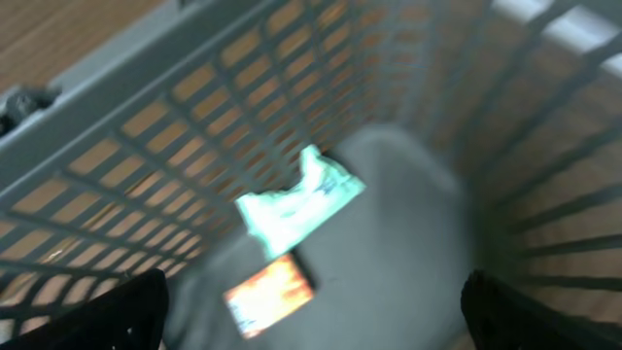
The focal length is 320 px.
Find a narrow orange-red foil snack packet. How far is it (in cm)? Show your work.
Location: (275, 292)
Edge pixels: (253, 275), (281, 318)
Span in the image = sqrt((281 - 253)^2 + (318 - 275)^2) = 51 px
Real span ≈ 5.0 cm
Depth = focal length * real span / span in the image = 320 * 5.0 / 51 = 31.4 cm
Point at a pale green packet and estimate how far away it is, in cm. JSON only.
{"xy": [284, 214], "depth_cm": 33.1}
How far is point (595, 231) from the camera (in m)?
0.229
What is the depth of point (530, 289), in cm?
28.0
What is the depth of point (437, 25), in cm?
23.8
